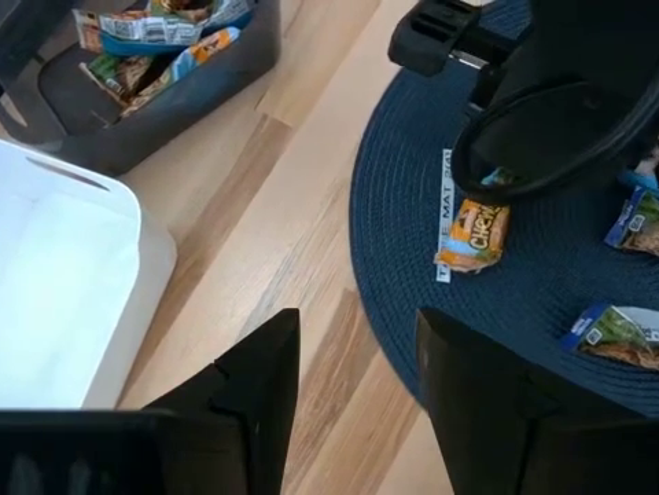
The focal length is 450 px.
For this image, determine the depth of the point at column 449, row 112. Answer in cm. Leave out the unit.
33.3
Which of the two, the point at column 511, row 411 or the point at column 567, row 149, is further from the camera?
point at column 567, row 149
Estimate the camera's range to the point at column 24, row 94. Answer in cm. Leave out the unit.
34.8
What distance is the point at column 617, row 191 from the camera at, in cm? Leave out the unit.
31.5
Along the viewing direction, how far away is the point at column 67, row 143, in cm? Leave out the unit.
27.3
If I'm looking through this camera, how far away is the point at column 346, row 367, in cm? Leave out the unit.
30.0
